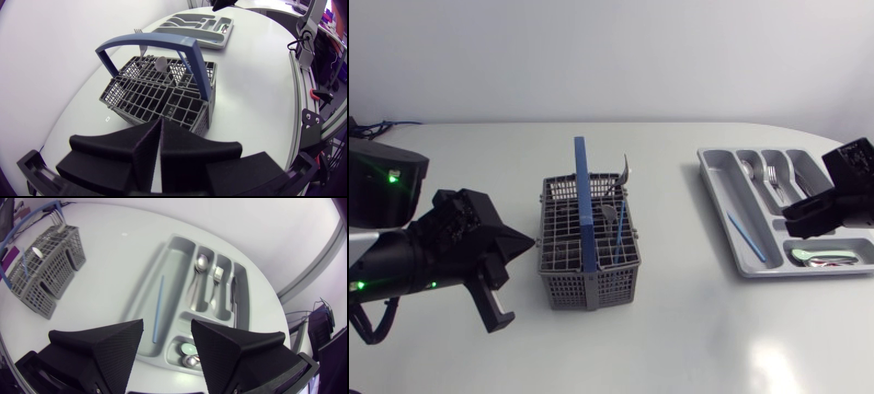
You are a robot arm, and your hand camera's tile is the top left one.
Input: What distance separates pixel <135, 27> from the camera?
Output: 77.1cm
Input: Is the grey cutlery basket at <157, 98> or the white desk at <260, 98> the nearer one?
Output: The grey cutlery basket
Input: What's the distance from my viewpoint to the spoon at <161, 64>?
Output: 23.0cm
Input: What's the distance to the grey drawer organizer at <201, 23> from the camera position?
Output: 49.5cm
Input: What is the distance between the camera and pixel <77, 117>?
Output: 42.2cm
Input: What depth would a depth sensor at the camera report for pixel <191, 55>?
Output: 11.7cm
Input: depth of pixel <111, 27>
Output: 63.0cm
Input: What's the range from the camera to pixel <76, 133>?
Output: 36.7cm
